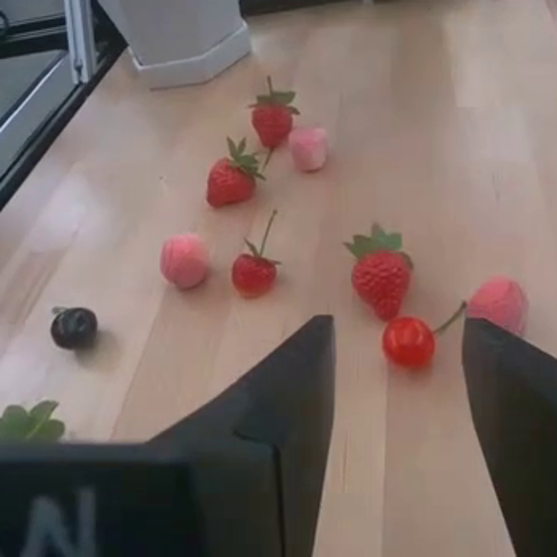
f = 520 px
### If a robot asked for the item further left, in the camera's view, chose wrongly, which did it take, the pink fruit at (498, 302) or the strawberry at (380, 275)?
the pink fruit

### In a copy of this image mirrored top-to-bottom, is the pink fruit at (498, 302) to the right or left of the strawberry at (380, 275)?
right

